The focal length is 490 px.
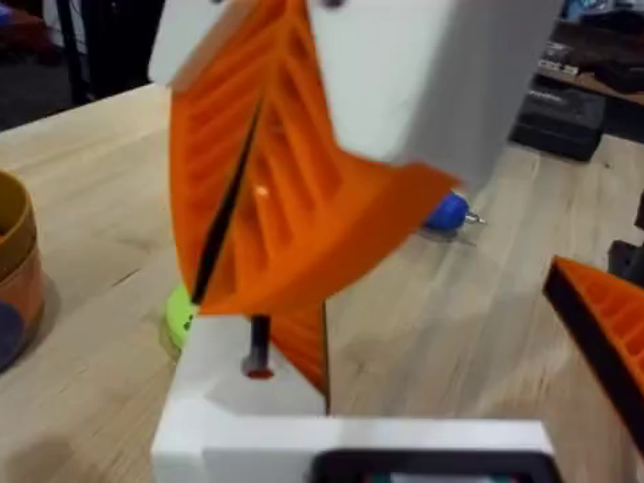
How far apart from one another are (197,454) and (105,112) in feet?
2.345

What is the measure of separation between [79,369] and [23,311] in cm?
5.5

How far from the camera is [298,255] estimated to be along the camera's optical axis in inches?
2.93

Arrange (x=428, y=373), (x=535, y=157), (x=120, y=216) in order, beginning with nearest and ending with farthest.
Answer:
(x=428, y=373), (x=120, y=216), (x=535, y=157)

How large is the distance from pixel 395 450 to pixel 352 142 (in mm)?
45

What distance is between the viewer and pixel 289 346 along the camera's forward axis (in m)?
0.105

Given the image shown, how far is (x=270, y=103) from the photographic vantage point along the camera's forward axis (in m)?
0.084

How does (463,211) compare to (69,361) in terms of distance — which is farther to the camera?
(463,211)

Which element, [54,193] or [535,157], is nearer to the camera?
[54,193]

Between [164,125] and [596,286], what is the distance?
25.86 inches

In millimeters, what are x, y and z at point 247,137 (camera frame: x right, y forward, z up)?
(-14, 92, 19)

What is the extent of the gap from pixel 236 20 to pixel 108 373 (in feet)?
1.051

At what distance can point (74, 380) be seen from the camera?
336 millimetres

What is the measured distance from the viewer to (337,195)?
70 mm

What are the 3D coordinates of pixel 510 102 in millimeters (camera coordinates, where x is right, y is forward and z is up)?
(25, 66, 19)

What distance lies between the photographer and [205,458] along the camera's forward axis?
7.4 cm

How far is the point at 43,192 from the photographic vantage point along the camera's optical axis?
512 millimetres

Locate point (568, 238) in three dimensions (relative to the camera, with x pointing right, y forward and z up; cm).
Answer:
(28.4, 56.3, 0.4)

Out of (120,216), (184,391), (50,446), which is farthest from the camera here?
(120,216)

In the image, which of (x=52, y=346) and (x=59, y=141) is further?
(x=59, y=141)

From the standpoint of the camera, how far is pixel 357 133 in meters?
0.061

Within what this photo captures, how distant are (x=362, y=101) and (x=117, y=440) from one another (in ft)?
1.026

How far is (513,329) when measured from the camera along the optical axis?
1.412 ft
